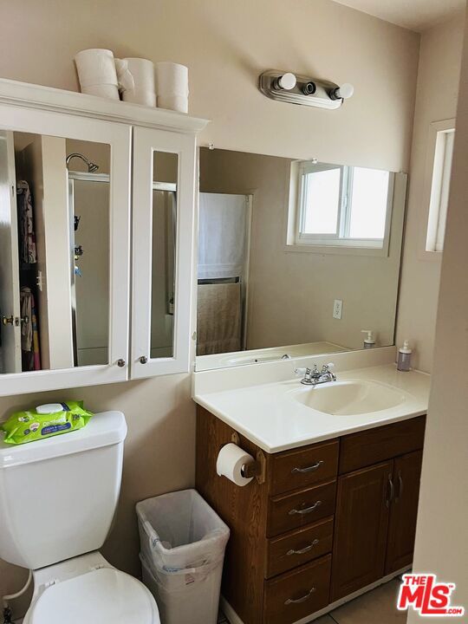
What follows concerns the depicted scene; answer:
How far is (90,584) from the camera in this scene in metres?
1.42

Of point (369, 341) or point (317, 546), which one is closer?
point (317, 546)

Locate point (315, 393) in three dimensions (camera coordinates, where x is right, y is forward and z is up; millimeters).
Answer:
(361, 2045, -361)

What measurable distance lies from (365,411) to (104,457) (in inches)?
46.2

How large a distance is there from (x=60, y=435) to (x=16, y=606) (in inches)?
30.3

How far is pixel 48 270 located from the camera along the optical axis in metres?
1.46

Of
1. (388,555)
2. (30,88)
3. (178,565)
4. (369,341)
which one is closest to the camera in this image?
(30,88)

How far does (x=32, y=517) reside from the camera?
144cm

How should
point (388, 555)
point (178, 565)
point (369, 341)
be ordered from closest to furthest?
point (178, 565) → point (388, 555) → point (369, 341)

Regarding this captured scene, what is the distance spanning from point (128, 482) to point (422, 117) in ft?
7.20

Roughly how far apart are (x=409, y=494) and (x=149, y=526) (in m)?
1.07

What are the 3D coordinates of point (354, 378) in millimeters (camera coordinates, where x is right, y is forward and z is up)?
(577, 2207, -319)

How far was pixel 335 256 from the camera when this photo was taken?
226 centimetres

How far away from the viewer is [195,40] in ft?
5.60

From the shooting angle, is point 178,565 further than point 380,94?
No

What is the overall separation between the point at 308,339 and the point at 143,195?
1099mm

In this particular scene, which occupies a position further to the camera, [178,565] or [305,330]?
[305,330]

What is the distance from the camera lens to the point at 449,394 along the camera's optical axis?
0.60 metres

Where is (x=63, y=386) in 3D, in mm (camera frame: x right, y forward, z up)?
(-551, 1483, -240)

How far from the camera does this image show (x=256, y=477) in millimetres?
1555

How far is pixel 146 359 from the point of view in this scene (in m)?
1.61

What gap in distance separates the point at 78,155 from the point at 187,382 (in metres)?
0.95

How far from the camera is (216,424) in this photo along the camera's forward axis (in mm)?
1791
